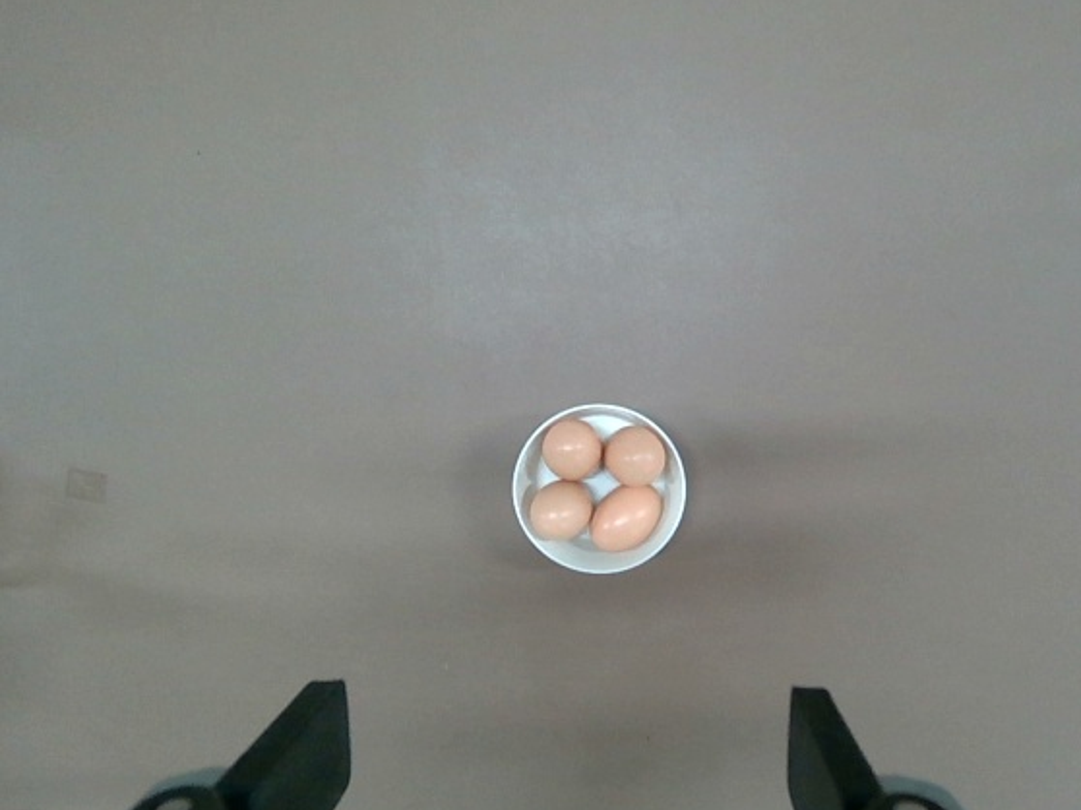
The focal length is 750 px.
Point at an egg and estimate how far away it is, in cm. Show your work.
Location: (626, 518)
Edges: (591, 519), (657, 519)
Size in the image = 657 − 591 = 66 px
Physical size ≈ 4.6 cm
Depth = focal length × physical size ÷ size in the image = 750 × 4.6 ÷ 66 = 52.3 cm
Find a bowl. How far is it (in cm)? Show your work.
Location: (578, 553)
Edges: (512, 488), (686, 488)
Size in the image = 686 − 512 = 174 px
Physical size ≈ 12.2 cm
Depth = focal length × physical size ÷ size in the image = 750 × 12.2 ÷ 174 = 52.6 cm
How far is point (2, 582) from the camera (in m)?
0.569
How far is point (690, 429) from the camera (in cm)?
55.6
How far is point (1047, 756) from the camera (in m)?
0.593
